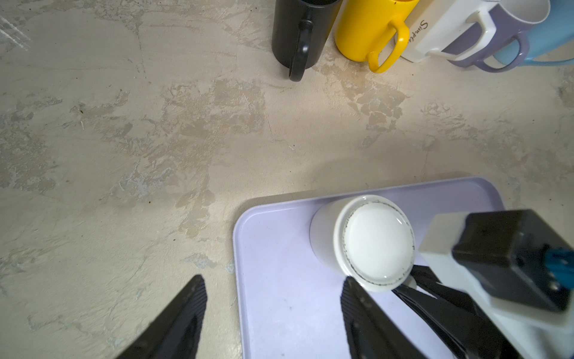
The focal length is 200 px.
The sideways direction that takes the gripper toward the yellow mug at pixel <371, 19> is right.
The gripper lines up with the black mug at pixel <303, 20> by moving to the right.
